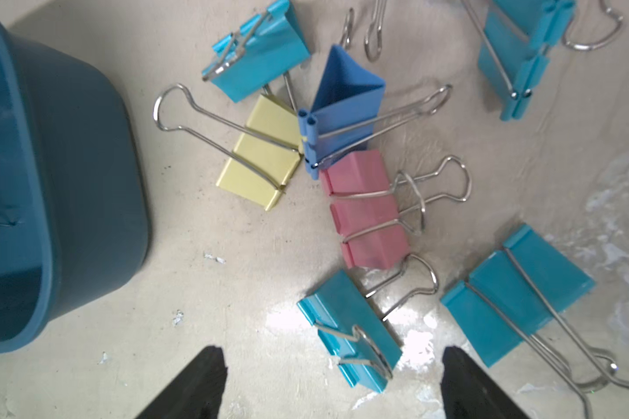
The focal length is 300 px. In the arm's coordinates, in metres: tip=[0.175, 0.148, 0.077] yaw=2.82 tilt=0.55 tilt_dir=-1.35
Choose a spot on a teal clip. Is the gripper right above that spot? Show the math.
Teal clip: pixel (349, 330)
Spot straight below the gripper: (368, 304)
Error right in the image ≈ -0.006 m
Error up in the image ≈ -0.008 m
Image right, in the arm's axes = (cos(yaw), sin(yaw)) = (cos(2.82), sin(2.82)) = (-0.949, 0.316)
Image up, in the arm's axes = (-sin(yaw), cos(yaw)) = (-0.316, -0.949)
Move = error right × image right + error up × image up = -0.006 × (-0.949, 0.316) + (-0.008) × (-0.316, -0.949) = (0.008, 0.006) m
New position = tip + move = (0.175, 0.148) + (0.008, 0.006) = (0.183, 0.154) m
Distance to move = √(0.008² + 0.006²) = 0.010 m
Lined up (within 0.02 m)? 0.010 < 0.02, so yes
